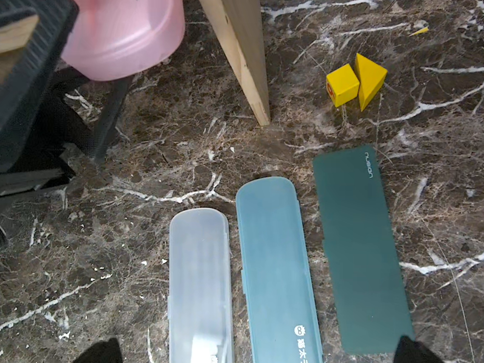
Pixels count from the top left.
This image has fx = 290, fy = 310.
Question: How wide do my fingers need to spread to hold the dark green case?
Answer: 6.8 cm

